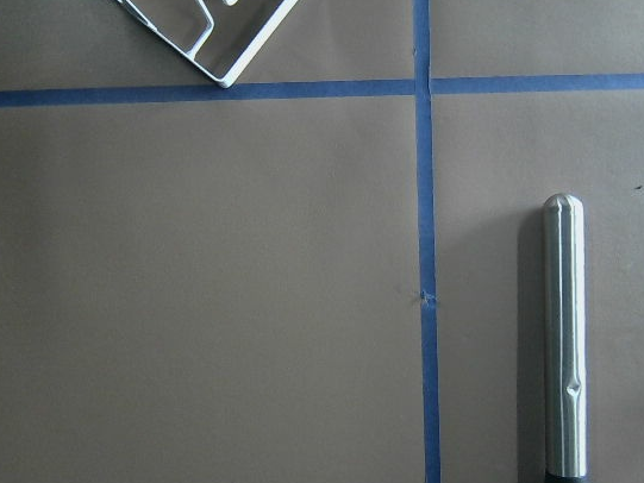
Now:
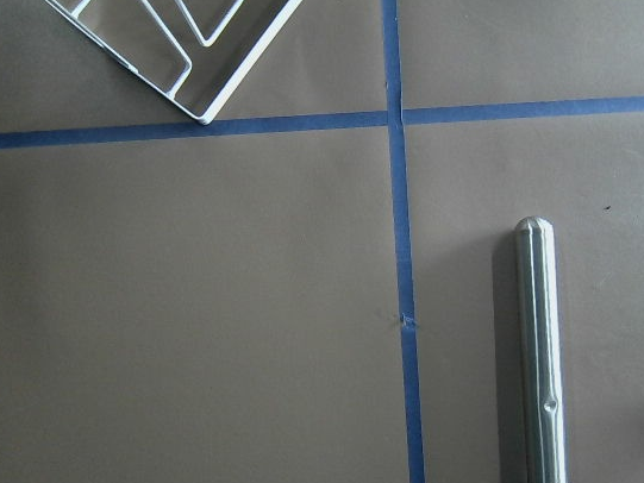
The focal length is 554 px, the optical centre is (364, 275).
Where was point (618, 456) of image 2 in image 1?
[638, 442]
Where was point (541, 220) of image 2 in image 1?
[570, 197]
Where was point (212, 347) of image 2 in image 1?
[227, 319]
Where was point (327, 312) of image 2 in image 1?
[346, 286]
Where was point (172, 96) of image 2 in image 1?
[192, 57]
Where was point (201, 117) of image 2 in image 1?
[222, 79]
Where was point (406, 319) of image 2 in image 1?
[427, 296]
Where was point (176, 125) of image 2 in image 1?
[196, 87]
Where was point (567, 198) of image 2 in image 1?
[597, 176]
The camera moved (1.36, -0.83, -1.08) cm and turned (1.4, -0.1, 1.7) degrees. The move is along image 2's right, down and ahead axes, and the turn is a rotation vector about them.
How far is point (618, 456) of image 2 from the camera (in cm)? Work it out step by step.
Same point in image 1: (638, 442)
Lens distortion: small
With the camera's turn undone = (638, 442) rotated by (-1.4, 0.1, -1.7) degrees = (646, 449)
Shift in x = 646 - 618 = 28 px
Pixels from centre = 646 - 364 = 282 px
Depth = (focal length × move right - pixels from centre × move ahead) / shift = (554 × 1.36 - 282 × (-1.08)) / 28 = (753.44 - (-304.56)) / 28 = 1058 / 28 = 37.8 cm
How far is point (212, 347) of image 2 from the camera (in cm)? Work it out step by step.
Same point in image 1: (227, 319)
Lens distortion: small
With the camera's turn undone = (227, 319) rotated by (-1.4, 0.1, -1.7) degrees = (229, 337)
Shift in x = 229 - 212 = 17 px
Pixels from centre = 229 - 364 = -135 px
Depth = (focal length × move right - pixels from centre × move ahead) / shift = (554 × 1.36 - (-135) × (-1.08)) / 17 = (753.44 - 145.8) / 17 = 607.64 / 17 = 35.7 cm
